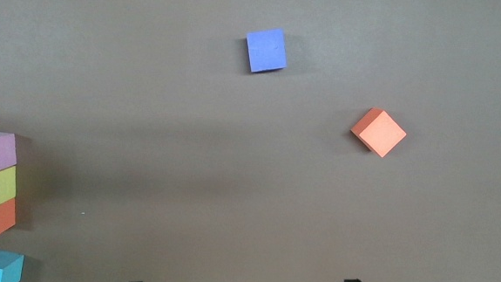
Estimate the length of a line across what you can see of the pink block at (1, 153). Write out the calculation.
Real span ≈ 6.5 cm
Endpoints: (1, 133), (1, 169)
Span in the image = 169 - 133 = 36 px
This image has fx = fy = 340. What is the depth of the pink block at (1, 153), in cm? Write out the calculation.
Depth = focal length × real span / span in the image = 340 × 6.5 / 36 = 61.4 cm
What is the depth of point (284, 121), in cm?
63.2
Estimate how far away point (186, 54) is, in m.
0.599
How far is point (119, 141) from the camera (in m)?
0.633
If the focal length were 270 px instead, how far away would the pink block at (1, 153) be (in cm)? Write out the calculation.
Depth = focal length × real span / span in the image = 270 × 6.5 / 36 = 48.8 cm
